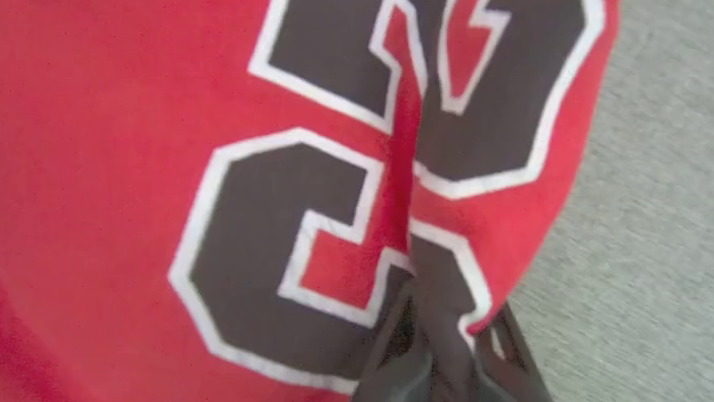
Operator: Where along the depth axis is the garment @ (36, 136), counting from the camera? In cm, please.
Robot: Depth: 11.4 centimetres.
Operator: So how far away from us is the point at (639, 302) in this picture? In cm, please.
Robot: Around 12.0 centimetres.
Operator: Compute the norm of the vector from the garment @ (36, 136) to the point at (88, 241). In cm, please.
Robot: Looks like 2.4 centimetres.
